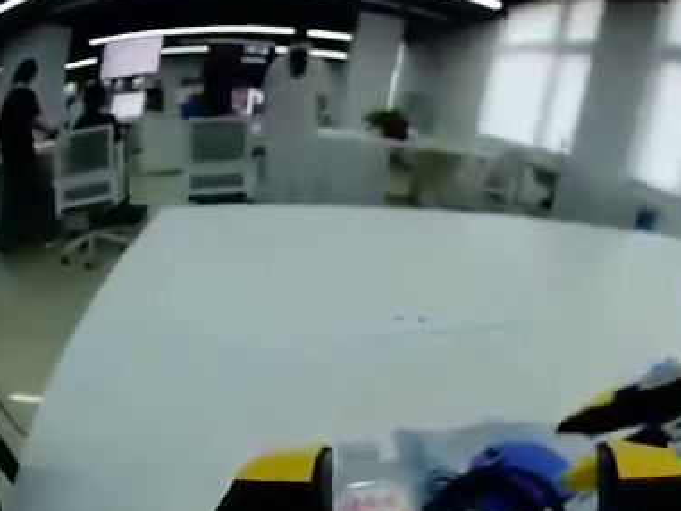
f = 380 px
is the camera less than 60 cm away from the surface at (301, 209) No
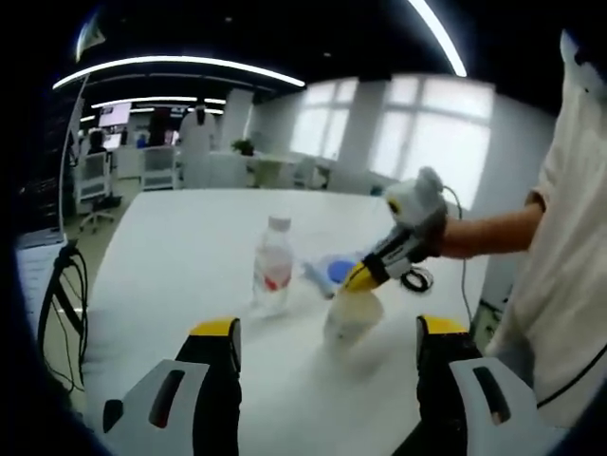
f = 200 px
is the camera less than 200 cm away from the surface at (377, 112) No
